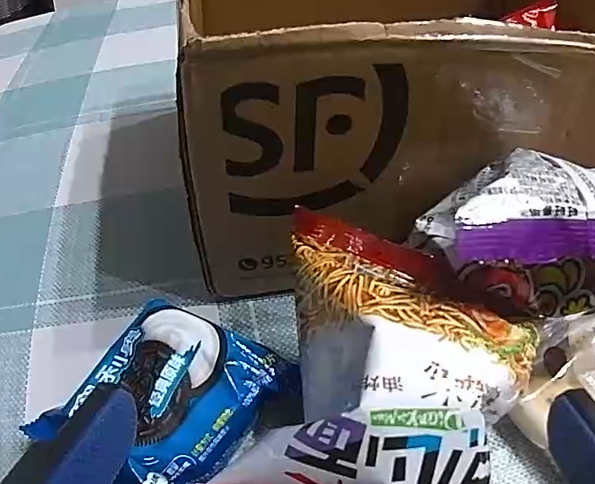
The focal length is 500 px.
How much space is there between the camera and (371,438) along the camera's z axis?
11.1 cm

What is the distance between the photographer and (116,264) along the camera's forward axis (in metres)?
0.227

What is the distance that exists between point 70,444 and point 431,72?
13.7 cm

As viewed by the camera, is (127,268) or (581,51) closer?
(581,51)

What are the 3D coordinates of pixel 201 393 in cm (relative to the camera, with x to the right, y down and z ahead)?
(-3.1, 4.7, 15.0)

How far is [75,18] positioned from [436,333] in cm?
53.7

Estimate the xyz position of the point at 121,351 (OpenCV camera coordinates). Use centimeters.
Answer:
(-6.2, 3.8, 16.3)

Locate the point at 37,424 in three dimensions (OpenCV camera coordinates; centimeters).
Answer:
(-9.8, 6.7, 15.7)

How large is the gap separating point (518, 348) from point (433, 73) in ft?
0.288

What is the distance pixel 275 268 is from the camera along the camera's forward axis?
0.649ft

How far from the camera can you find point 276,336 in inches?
7.89

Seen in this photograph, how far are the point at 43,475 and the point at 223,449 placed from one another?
8.4 centimetres

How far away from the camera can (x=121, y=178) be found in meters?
0.272

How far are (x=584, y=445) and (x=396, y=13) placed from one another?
0.288m

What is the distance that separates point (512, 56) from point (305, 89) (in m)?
0.068

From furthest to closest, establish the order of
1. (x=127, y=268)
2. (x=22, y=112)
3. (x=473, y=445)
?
1. (x=22, y=112)
2. (x=127, y=268)
3. (x=473, y=445)

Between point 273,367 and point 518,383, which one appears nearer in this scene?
point 518,383

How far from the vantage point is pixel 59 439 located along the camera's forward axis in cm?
7.9

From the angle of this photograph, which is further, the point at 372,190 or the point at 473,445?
the point at 372,190

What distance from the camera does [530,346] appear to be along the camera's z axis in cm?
13.8

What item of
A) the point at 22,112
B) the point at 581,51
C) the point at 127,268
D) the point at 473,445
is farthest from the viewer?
the point at 22,112

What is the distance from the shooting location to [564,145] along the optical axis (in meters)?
0.175

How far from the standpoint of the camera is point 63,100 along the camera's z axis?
1.129 feet
